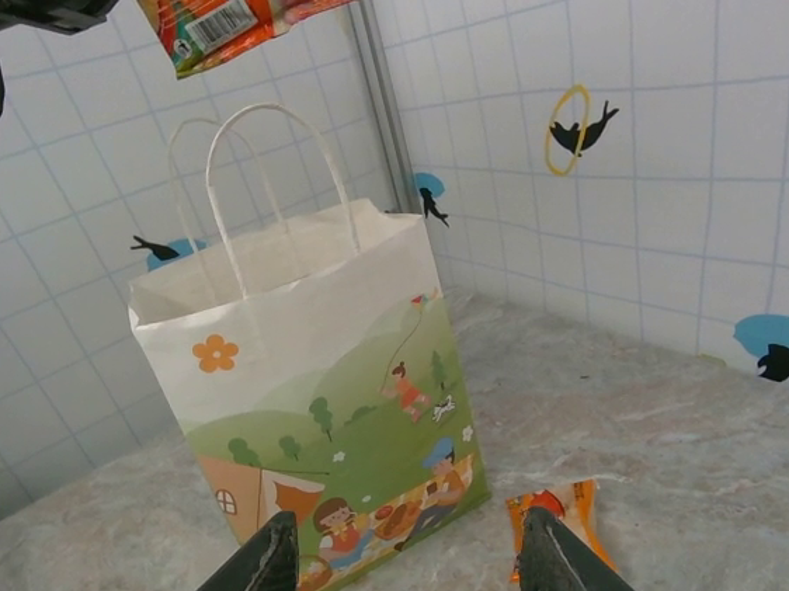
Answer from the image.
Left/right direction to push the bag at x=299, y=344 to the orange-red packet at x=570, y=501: right.
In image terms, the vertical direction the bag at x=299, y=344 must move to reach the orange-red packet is down.
